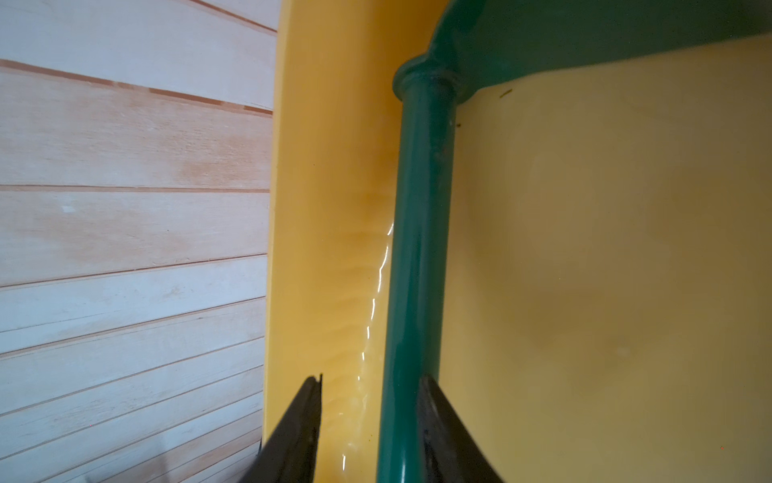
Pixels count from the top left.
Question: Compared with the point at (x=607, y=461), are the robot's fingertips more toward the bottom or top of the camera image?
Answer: top

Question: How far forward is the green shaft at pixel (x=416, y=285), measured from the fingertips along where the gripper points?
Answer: 1.7 cm

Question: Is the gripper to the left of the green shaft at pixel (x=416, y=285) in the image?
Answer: yes

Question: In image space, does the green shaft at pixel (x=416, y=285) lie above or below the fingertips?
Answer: above

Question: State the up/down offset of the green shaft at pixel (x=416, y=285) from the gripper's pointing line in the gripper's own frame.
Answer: 3.1 cm up

